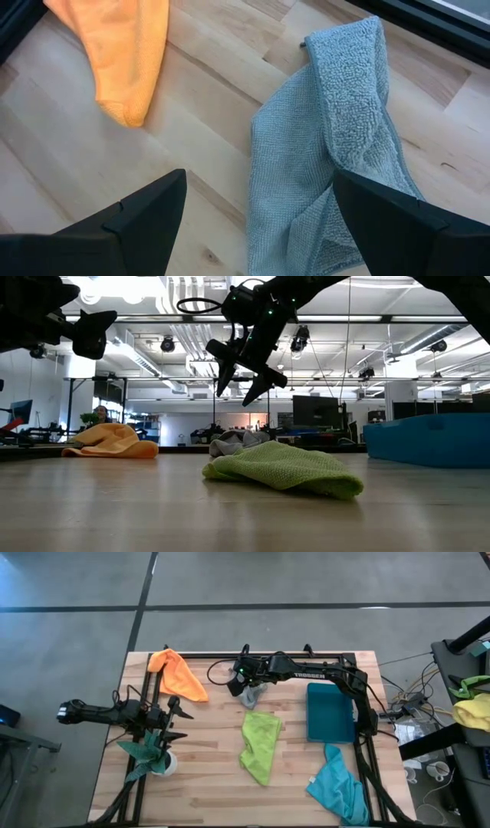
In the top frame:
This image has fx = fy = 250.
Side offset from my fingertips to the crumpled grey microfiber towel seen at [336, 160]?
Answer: 5.3 centimetres to the right.
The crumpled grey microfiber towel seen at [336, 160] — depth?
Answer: 17.5 centimetres.
